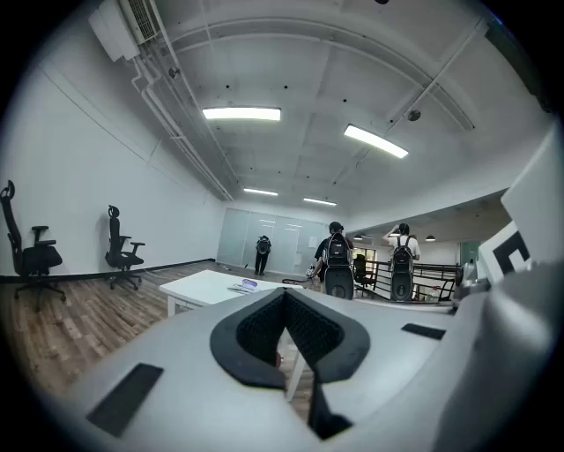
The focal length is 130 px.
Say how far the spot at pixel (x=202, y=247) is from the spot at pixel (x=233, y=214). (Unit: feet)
about 5.9 ft

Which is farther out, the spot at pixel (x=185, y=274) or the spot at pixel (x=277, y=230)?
the spot at pixel (x=277, y=230)

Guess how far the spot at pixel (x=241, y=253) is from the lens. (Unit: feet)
about 16.2 ft

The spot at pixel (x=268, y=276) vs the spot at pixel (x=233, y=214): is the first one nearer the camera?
yep

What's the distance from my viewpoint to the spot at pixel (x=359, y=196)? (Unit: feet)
about 15.2 ft

